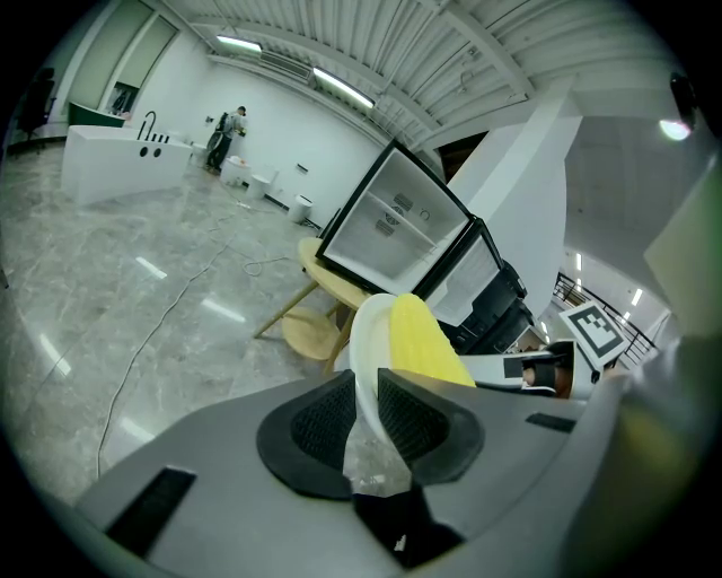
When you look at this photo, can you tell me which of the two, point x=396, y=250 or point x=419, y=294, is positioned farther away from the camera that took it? point x=396, y=250
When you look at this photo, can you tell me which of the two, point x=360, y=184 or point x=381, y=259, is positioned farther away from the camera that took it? point x=381, y=259
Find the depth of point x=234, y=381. 68.2 centimetres
